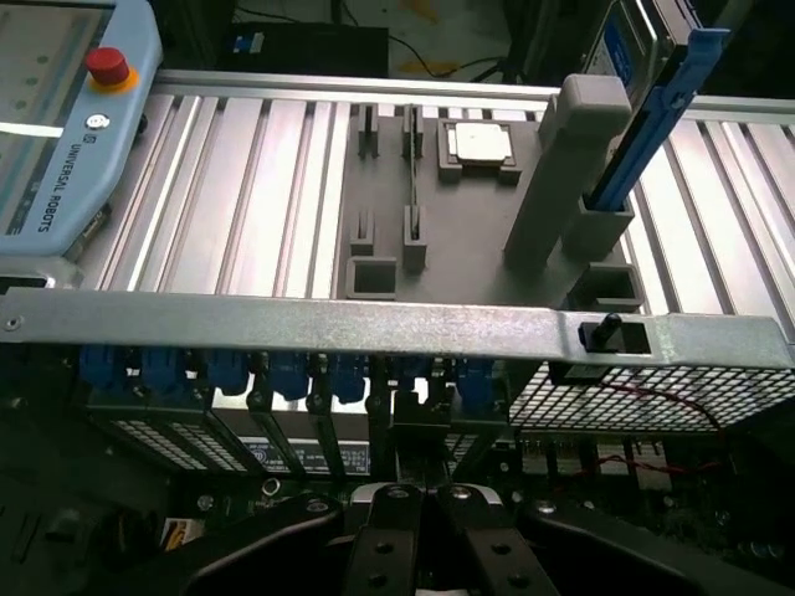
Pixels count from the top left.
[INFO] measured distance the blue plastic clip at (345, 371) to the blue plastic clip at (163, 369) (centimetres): 6.0
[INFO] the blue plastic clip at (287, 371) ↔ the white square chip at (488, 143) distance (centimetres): 30.2
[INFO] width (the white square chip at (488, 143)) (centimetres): 4.9
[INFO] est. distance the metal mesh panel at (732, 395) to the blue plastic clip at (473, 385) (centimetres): 11.8
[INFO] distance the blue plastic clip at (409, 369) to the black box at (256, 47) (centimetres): 124.7
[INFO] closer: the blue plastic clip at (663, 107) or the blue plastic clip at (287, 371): blue plastic clip at (287, 371)
